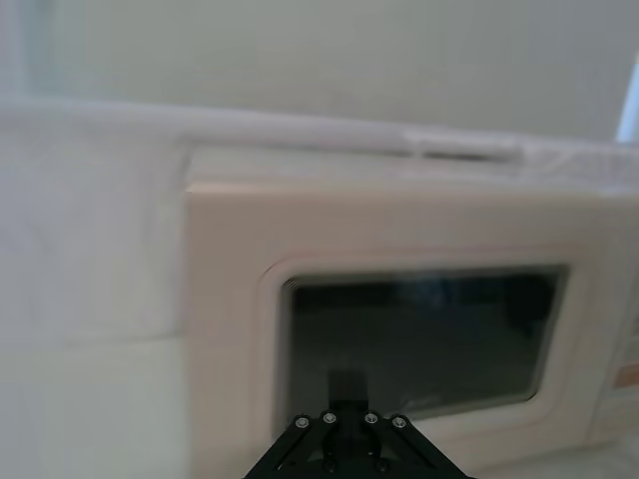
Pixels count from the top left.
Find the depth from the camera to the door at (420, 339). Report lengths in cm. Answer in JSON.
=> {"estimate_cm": 27.9}
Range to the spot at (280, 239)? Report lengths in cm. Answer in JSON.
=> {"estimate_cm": 21.8}
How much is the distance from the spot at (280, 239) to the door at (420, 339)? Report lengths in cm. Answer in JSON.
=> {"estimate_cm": 13.1}
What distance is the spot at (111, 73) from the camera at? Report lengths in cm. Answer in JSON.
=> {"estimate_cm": 51.2}
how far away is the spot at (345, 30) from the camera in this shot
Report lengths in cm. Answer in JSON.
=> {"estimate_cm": 58.9}
